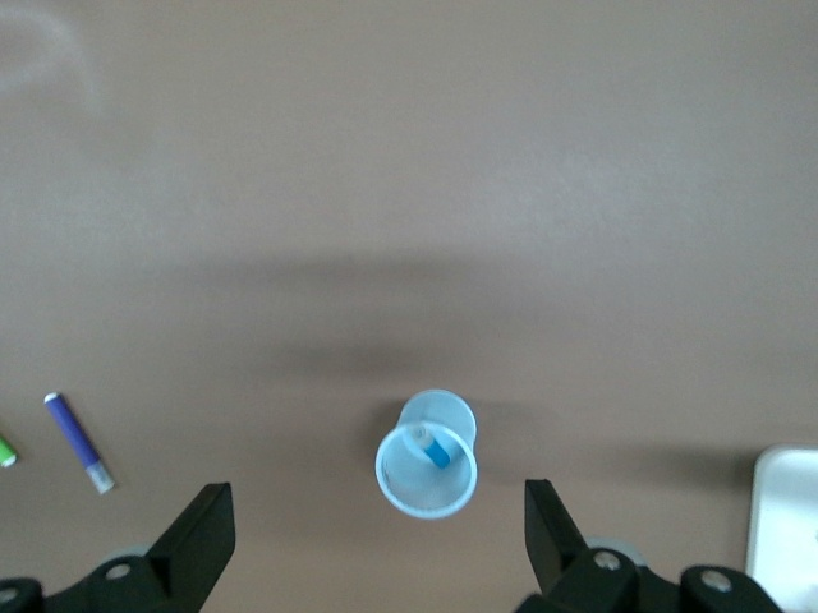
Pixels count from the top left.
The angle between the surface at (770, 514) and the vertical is 87°.
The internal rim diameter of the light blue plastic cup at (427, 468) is 8.3 cm.
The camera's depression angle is 77°.
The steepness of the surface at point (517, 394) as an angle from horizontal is 0°.
